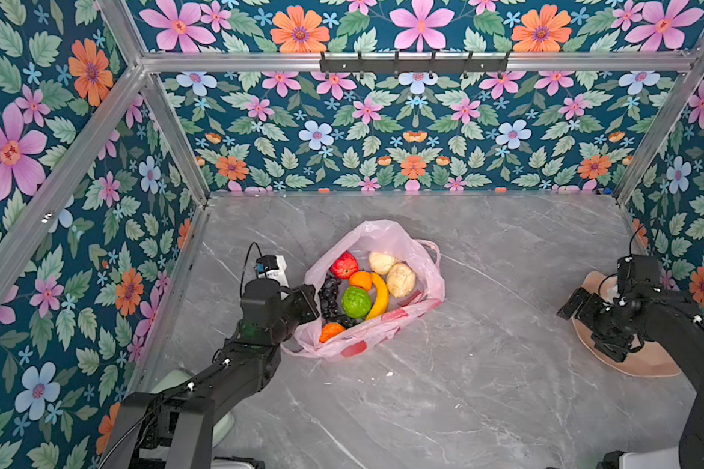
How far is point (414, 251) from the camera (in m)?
0.944
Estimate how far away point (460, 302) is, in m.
1.015
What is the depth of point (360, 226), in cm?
97.4
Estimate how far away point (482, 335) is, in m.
0.961
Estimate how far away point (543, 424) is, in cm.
84.4
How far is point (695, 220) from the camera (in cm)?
98.5
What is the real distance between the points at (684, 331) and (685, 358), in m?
0.034
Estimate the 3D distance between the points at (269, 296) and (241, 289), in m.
0.045
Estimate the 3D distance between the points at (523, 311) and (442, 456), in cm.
37.4
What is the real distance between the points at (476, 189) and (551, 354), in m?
0.511
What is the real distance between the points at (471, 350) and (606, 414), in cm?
28.1
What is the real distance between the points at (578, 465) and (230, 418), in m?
0.650
